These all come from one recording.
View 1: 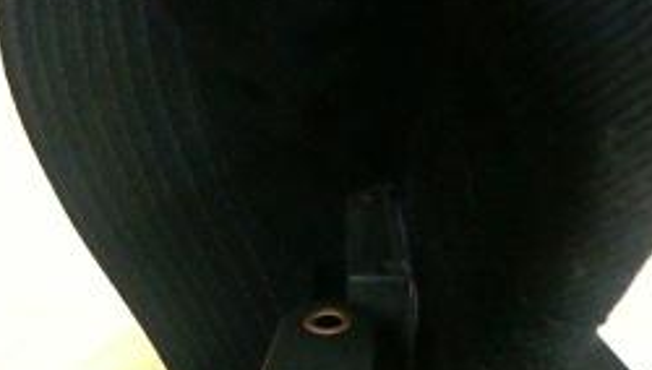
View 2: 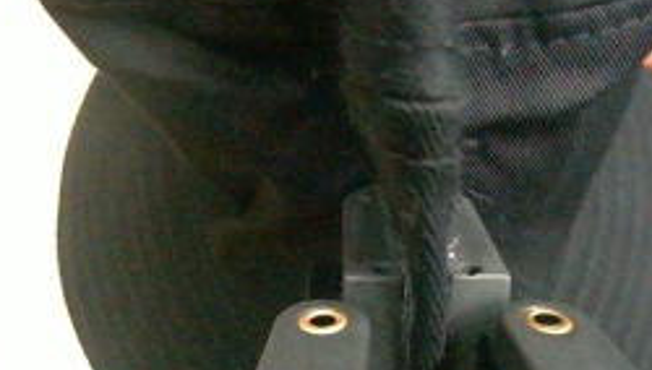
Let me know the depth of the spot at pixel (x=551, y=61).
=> about 5.0 inches
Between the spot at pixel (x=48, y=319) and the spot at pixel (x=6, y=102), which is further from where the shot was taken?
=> the spot at pixel (x=6, y=102)
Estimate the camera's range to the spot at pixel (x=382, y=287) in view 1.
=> about 3.1 inches
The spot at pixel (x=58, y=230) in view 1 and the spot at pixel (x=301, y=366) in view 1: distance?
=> about 8.4 inches
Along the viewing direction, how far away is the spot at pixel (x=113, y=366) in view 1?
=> about 9.3 inches
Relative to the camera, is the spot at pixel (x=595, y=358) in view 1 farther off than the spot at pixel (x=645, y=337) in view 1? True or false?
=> false
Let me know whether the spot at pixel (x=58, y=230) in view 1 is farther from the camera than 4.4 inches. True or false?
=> true
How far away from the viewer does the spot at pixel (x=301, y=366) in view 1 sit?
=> about 2.6 inches
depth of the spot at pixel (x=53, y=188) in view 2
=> about 16.1 inches
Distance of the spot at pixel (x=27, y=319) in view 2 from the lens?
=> about 14.2 inches
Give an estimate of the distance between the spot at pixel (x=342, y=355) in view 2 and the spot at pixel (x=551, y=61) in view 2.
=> about 3.6 inches
